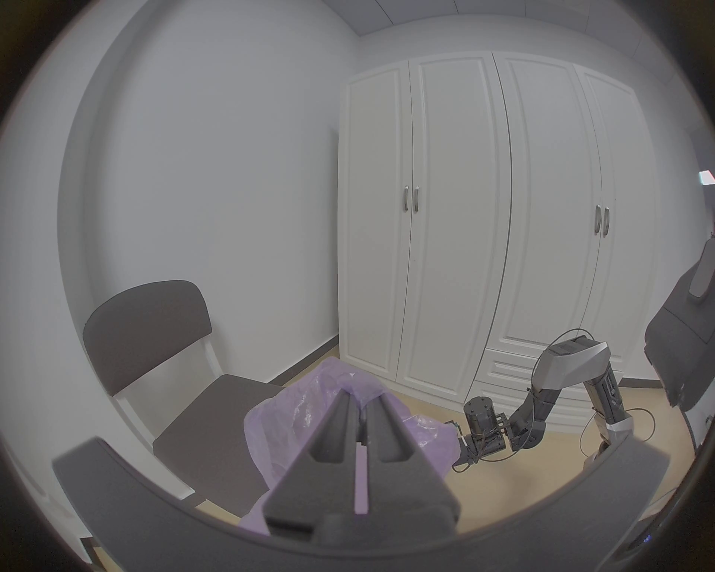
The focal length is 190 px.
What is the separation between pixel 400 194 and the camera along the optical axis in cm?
78.4

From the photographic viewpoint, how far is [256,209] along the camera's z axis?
31.03 inches

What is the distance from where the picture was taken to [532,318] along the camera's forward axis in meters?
0.60

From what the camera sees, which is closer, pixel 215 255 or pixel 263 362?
pixel 215 255

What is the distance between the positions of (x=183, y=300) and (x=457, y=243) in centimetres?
97.7

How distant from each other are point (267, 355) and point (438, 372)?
2.991 ft

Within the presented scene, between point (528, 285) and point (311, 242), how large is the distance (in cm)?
112.4

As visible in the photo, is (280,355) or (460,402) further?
(280,355)

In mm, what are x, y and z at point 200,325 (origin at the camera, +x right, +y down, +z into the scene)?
(-491, 120, 498)

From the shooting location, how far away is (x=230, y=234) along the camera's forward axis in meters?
0.71

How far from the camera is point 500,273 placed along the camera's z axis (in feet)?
2.12

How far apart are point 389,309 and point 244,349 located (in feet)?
2.47

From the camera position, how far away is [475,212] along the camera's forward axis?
64.5cm

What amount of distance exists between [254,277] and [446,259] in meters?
0.87

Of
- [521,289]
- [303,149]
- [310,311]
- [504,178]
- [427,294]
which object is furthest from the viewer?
[310,311]

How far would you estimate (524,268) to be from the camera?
0.59m

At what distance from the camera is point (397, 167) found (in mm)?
756

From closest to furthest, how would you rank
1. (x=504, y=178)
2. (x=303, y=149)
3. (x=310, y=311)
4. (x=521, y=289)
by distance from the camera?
(x=504, y=178) < (x=521, y=289) < (x=303, y=149) < (x=310, y=311)

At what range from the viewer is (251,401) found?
0.48m

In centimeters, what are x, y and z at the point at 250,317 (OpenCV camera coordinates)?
(-51.5, 14.5, 85.6)

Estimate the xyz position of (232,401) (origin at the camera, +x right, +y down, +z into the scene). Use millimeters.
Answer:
(-370, 341, 464)

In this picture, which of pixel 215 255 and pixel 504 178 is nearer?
pixel 504 178

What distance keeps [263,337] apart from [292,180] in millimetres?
850
